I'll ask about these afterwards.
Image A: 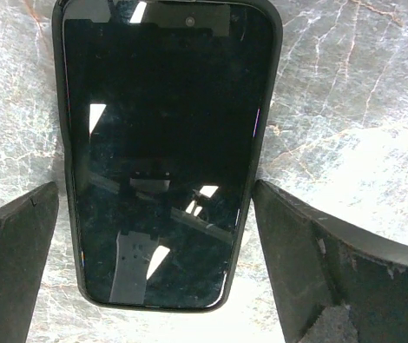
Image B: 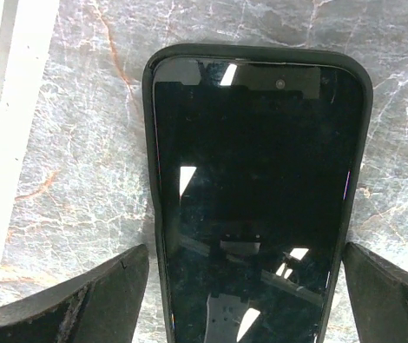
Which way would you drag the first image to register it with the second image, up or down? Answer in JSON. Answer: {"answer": "down"}
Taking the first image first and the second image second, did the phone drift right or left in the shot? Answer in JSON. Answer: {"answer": "right"}
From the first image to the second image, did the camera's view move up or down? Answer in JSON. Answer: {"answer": "up"}
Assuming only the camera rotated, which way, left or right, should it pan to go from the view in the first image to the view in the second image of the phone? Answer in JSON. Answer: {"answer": "left"}
